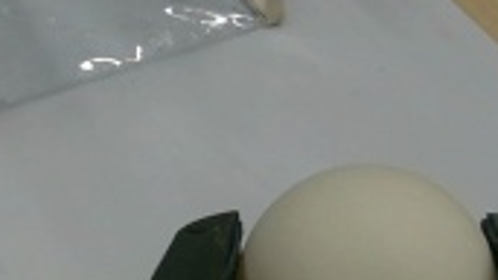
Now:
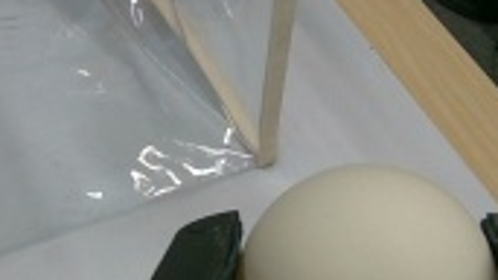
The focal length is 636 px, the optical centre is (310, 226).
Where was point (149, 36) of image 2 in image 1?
out of view
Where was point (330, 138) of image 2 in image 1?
[335, 1]
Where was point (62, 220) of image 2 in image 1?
[75, 75]
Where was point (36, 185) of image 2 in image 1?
[46, 45]
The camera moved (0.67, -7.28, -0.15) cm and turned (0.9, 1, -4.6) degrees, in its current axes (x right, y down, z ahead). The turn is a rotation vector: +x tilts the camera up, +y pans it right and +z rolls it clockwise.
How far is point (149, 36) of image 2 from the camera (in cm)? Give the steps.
Same point in image 1: out of view, so can't triangulate
Estimated depth ~ 37.9 cm
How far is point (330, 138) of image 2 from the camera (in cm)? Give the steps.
Same point in image 1: (335, 1)
Lens distortion: small
With the camera's turn undone = (335, 1) rotated by (-0.9, -1, 4.6) degrees = (341, 15)
Parallax in y = 15 - 138 = -123 px
Pixels from centre = 15 - 226 = -211 px
Depth = (focal length * move down - pixels from centre * move ahead) / parallax = (636 * (-7.28) - (-211) * (-0.15)) / (-123) = (-4630.08 - 31.65) / (-123) = -4661.73 / (-123) = 37.9 cm
